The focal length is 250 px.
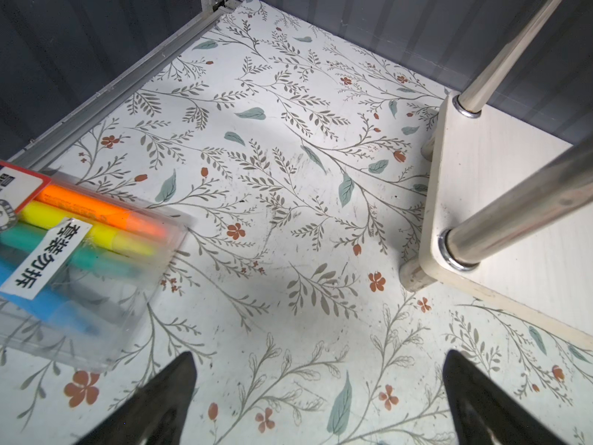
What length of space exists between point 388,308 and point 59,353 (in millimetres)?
224

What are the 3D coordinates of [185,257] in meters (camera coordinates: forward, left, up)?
(0.202, 0.085, -0.025)

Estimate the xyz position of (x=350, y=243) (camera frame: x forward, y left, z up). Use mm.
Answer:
(226, -51, -18)

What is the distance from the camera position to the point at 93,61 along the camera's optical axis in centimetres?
30.8

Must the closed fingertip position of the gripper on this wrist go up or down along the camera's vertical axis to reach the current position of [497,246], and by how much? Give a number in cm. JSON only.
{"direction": "up", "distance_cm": 3.8}

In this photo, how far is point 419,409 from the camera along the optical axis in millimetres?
174

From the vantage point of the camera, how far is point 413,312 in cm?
20.5

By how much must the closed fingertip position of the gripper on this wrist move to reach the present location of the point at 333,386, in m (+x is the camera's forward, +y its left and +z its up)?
(0.081, -0.019, -0.057)

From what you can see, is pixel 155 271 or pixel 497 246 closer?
pixel 497 246

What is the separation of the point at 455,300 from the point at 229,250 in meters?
0.20

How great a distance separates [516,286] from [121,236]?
0.27m

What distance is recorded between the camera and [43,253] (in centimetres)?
17.2

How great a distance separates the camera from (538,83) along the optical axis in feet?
1.14

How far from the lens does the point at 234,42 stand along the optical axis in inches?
13.00

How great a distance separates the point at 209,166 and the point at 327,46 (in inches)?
10.09

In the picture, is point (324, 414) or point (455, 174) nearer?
point (324, 414)

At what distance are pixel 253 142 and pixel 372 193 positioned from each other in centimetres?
13.2

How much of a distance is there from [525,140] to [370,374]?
10.05 inches

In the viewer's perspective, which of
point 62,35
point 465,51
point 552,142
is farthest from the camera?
point 465,51

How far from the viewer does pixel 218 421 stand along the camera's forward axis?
16.0 centimetres

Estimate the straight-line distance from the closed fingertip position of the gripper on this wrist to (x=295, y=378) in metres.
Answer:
0.10

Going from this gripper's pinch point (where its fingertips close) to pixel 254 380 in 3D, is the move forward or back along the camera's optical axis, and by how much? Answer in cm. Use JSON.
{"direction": "forward", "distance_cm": 7.8}

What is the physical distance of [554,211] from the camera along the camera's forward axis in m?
0.10

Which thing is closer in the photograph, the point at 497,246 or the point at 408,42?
the point at 497,246

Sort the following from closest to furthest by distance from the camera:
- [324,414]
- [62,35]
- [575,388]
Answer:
[324,414]
[575,388]
[62,35]

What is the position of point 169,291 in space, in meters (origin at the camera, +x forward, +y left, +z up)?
(0.190, 0.090, -0.047)

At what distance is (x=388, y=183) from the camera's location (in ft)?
0.86
